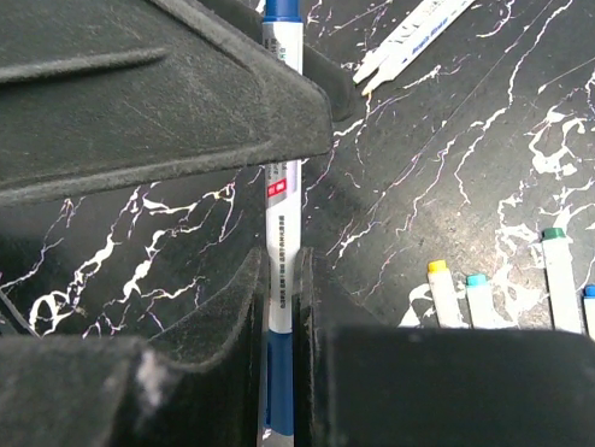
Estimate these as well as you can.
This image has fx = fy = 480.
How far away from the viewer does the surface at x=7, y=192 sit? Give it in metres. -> About 0.092 metres.
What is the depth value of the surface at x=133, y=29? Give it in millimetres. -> About 87 millimetres.
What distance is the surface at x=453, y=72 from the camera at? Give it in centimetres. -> About 30.0 centimetres.
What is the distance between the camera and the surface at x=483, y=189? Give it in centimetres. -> About 28.7 centimetres.
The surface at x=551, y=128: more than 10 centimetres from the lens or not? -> Yes.
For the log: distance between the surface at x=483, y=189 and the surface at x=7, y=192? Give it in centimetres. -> About 25.9 centimetres.
